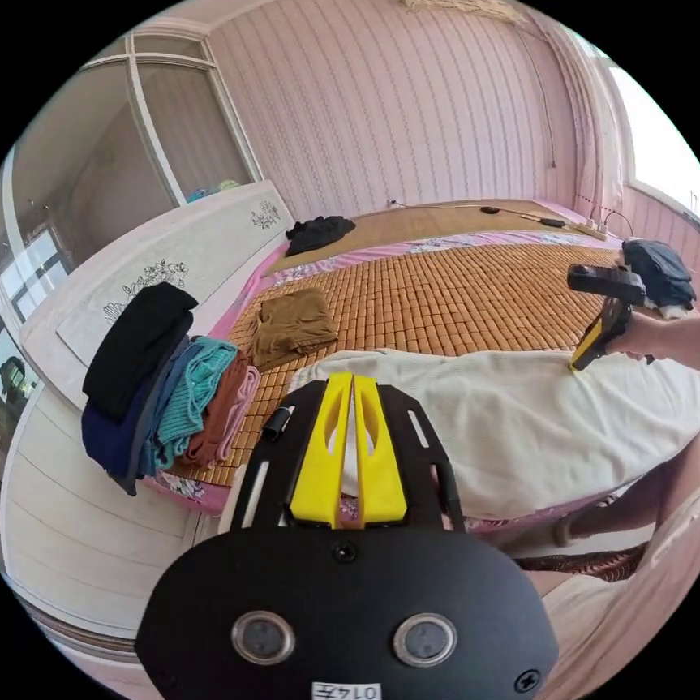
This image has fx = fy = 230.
**Can you tell me whether the bamboo mat located at <448, 300> or the surface at <367, 243> is closer to the camera? Reply in plain English.**
The bamboo mat located at <448, 300> is closer to the camera.

**Can you tell me whether the surface at <298, 570> or the surface at <544, 328> is closer to the camera? Reply in plain English.**
The surface at <298, 570> is closer to the camera.

**Can you tell me whether the surface at <474, 199> or the surface at <314, 291> is closer to the camera? Reply in plain English.**
The surface at <314, 291> is closer to the camera.

**Can you tell me whether the surface at <195, 285> or the surface at <281, 317> is closer to the camera? Reply in plain English.**
The surface at <281, 317> is closer to the camera.

